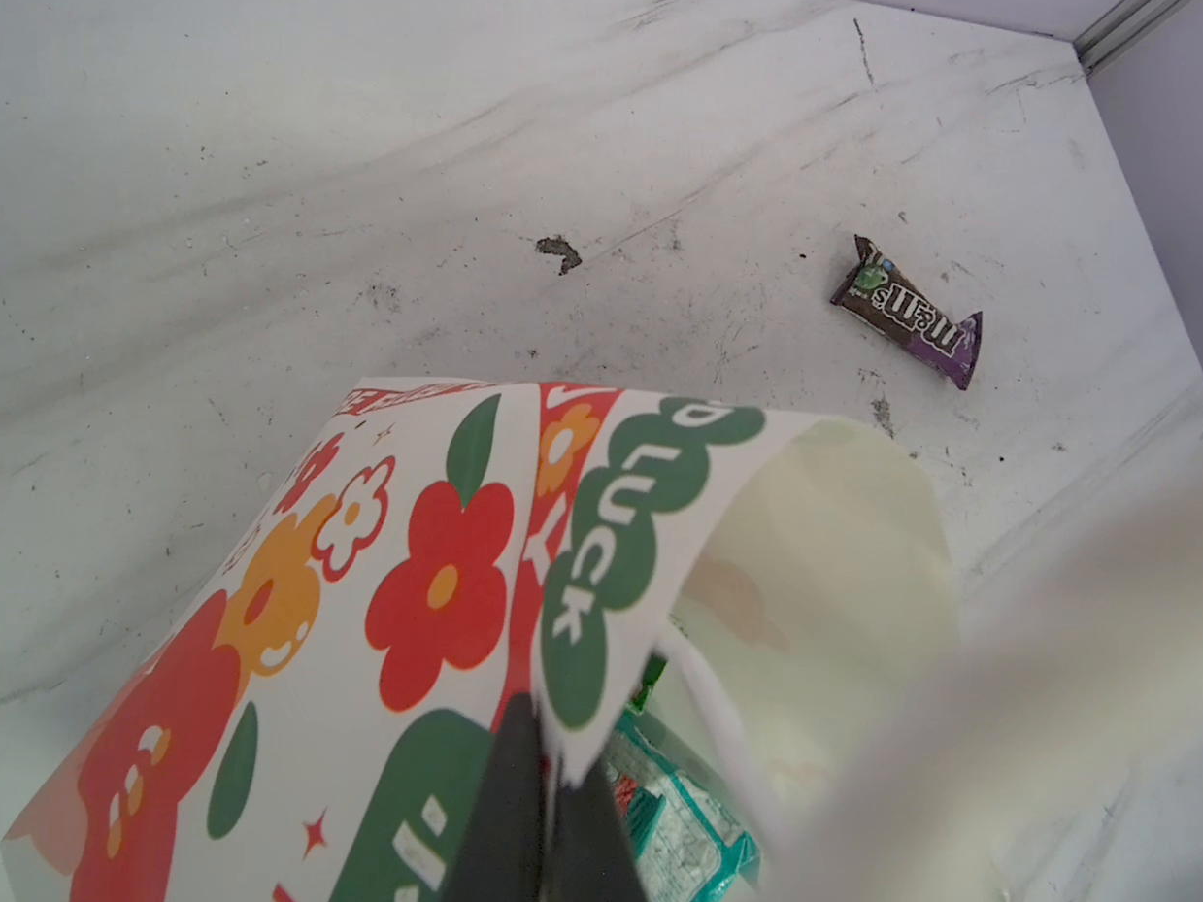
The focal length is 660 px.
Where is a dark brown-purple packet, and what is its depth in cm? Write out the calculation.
Position in the image: (908, 316)
Endpoints: (851, 271), (978, 356)
Size in the image = sqrt((978 - 851)**2 + (356 - 271)**2) = 153 px
Actual size ~ 11.0 cm
Distance = focal length * actual size / size in the image = 660 * 11.0 / 153 = 47.5 cm
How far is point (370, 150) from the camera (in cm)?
43.8
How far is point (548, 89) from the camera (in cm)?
49.2
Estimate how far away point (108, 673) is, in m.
0.309
